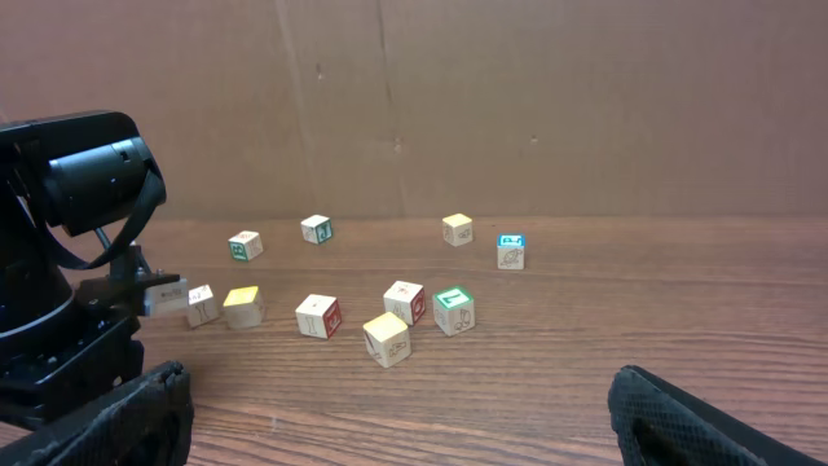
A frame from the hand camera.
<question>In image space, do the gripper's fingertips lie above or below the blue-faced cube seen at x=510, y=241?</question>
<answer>Below</answer>
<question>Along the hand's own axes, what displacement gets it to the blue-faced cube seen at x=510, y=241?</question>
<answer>Right: 4.4 inches, down: 5.4 inches, forward: 14.2 inches</answer>
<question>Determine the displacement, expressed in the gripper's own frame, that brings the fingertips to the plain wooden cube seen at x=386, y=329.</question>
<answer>Left: 0.9 inches, down: 6.2 inches, forward: 8.8 inches</answer>
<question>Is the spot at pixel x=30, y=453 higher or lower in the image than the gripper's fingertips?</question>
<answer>Lower</answer>
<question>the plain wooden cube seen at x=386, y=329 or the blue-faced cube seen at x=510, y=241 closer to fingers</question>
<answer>The plain wooden cube</answer>
